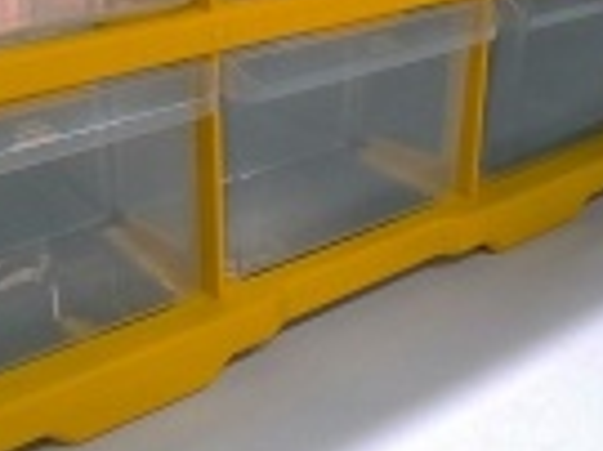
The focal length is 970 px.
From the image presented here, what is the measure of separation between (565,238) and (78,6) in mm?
241

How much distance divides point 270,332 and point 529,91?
0.155 metres

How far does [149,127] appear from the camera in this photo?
265 mm

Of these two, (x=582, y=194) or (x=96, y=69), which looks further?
(x=582, y=194)

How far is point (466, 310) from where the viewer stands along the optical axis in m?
0.360

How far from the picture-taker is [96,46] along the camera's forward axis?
0.819ft

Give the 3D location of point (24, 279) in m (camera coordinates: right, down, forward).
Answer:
(-0.079, 0.015, 0.273)

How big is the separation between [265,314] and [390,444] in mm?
59

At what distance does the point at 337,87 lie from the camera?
0.327 meters

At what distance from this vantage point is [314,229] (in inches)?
13.58

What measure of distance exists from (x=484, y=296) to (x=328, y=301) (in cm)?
5.8

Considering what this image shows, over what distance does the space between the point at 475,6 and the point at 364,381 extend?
13.5 cm

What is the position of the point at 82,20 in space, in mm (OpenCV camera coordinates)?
(-58, -55, 251)

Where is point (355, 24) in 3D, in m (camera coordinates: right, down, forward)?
(0.017, -0.064, 0.308)

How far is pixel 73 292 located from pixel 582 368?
0.168m

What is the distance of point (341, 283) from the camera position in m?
0.346

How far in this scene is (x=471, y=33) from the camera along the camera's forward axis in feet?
1.120

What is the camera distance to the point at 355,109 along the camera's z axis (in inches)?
13.29

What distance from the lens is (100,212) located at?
0.281 meters
